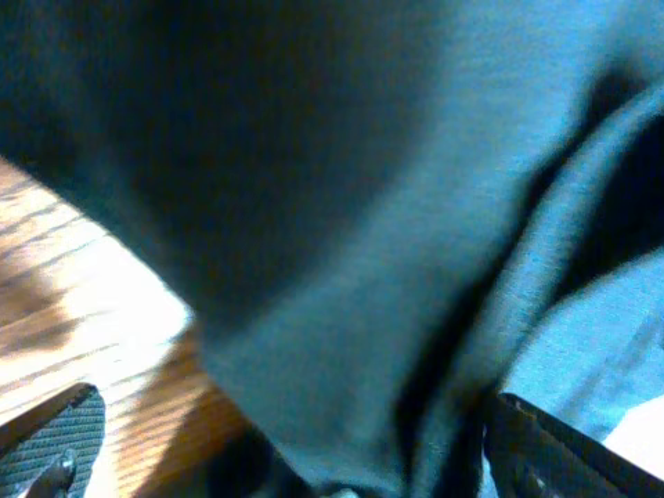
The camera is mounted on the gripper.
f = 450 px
**Question:** Need to know if the surface at 447,259 is further from the camera than the surface at 147,462.
[A] No
[B] Yes
**Answer:** [A]

**Question:** Guess how far the surface at 161,414 is from the lens.
[A] 0.120 meters
[B] 0.059 meters
**Answer:** [A]

**Question:** How far from the camera would you say the surface at 343,390 is?
[A] 0.188 meters
[B] 0.107 meters
**Answer:** [B]

